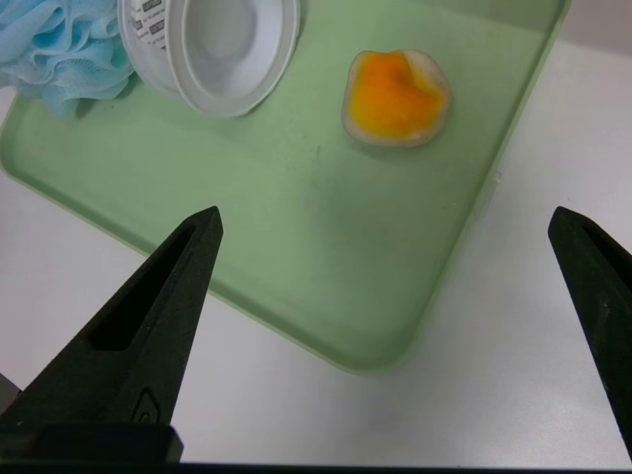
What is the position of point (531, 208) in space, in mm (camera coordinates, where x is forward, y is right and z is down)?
(230, 121, -16)

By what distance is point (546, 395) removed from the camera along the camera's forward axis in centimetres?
21.3

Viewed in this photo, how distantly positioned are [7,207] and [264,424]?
29.0 cm

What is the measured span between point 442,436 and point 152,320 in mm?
199

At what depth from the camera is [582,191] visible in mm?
222

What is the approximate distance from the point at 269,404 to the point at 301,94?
0.203 metres

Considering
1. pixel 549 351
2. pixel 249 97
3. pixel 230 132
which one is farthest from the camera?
pixel 230 132

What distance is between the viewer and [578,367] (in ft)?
0.688

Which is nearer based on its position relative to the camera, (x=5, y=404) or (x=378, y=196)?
(x=378, y=196)

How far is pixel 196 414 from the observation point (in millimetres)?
283

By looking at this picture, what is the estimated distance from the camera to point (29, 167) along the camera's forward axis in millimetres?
373

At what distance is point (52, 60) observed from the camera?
0.953 ft

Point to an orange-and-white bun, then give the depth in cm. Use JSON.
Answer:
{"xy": [395, 98], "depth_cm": 22.5}

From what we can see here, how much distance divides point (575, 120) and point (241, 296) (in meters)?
0.227

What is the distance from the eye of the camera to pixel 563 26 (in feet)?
0.786

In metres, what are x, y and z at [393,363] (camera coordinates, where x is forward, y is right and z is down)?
(0.243, 0.045, 0.073)

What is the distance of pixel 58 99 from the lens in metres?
0.322

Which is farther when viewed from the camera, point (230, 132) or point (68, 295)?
point (68, 295)
